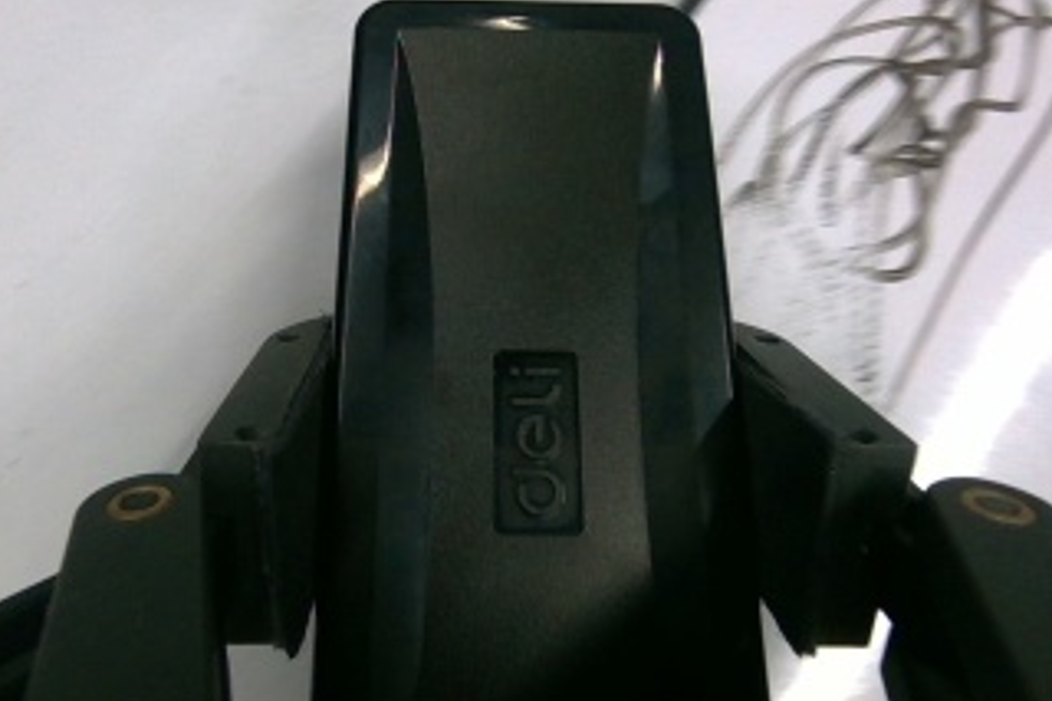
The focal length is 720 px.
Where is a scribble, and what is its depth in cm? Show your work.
Location: (846, 139)
Edge pixels: (796, 59), (1013, 184)
Apparent span = sqrt((1013 - 796)**2 + (184 - 59)**2) = 250 px
Real span ~ 4.3 cm
Distance from the camera = focal length * real span / apparent span = 720 * 4.3 / 250 = 12.4 cm
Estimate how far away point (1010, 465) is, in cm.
11.1
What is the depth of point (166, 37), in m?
0.152
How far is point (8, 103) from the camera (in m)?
0.150
